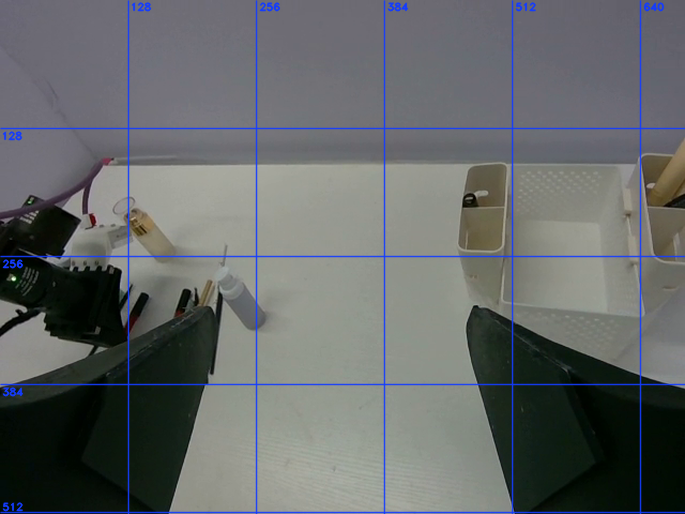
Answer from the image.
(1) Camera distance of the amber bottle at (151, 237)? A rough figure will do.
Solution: 26 inches
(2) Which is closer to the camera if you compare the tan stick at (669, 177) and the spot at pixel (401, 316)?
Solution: the tan stick at (669, 177)
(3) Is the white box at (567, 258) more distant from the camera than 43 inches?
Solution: no
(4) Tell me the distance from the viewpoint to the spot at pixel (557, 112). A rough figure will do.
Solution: 23 inches
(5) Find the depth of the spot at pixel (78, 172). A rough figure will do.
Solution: 36 inches
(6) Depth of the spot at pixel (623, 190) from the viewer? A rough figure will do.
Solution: 17 inches
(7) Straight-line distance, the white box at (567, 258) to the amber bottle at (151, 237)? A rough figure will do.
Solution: 23 inches
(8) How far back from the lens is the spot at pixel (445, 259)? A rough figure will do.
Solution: 22 inches
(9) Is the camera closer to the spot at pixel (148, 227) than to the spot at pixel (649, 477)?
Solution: no
